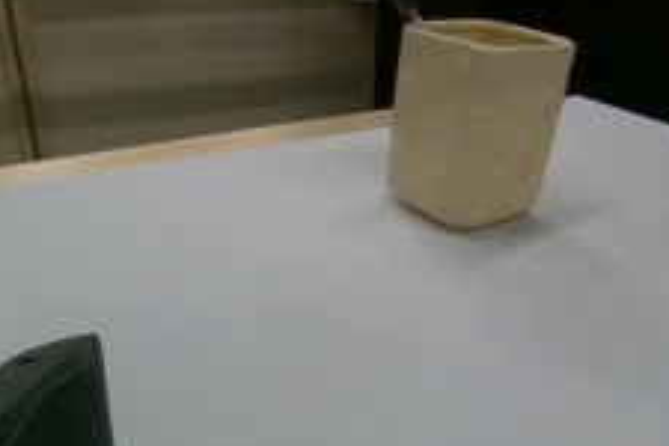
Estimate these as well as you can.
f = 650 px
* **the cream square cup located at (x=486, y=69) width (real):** 0.096 m.
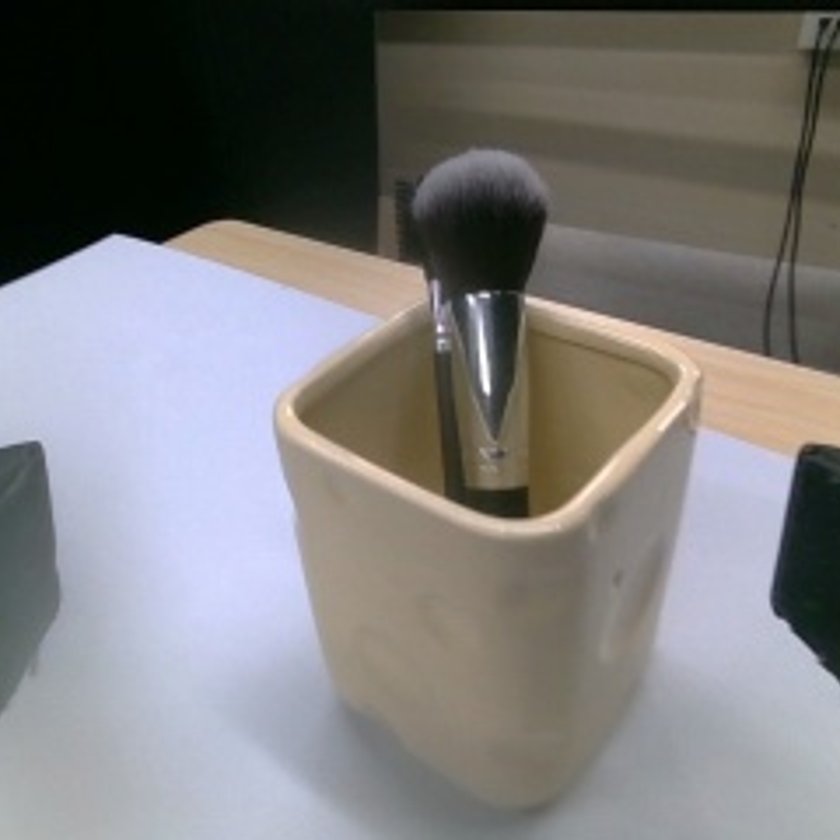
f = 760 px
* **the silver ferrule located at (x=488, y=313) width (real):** 0.018 m.
